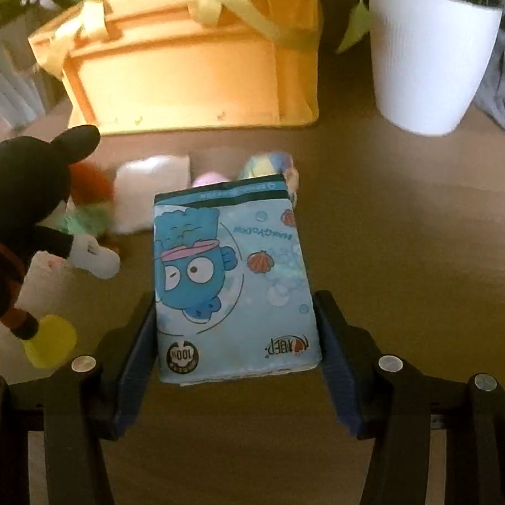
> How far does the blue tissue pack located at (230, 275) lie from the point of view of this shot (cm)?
10.4 cm
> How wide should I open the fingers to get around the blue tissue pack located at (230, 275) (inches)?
1.9 in
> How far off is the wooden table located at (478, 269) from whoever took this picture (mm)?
212 mm
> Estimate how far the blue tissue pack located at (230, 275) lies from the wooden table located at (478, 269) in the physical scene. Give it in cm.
21.9 cm
